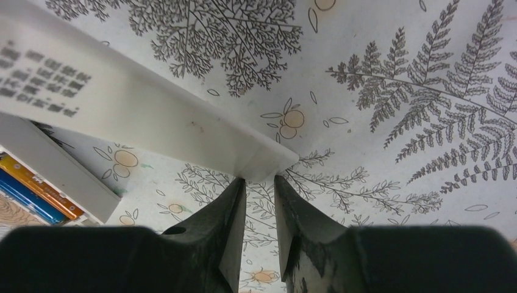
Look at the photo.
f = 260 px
### how far left or right do the fingers have to go to be in line with the orange battery near x=11, y=166
I need it in centimeters.
11.6 centimeters to the left

